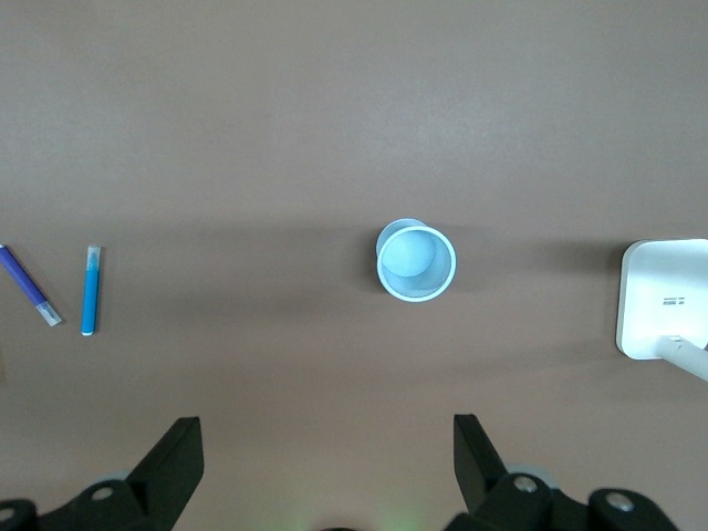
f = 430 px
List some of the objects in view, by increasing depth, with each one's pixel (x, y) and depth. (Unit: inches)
white plastic device: [663, 313]; 23.1 in
light blue cup: [416, 262]; 23.1 in
blue marker: [8, 260]; 23.2 in
blue marker: [91, 291]; 23.5 in

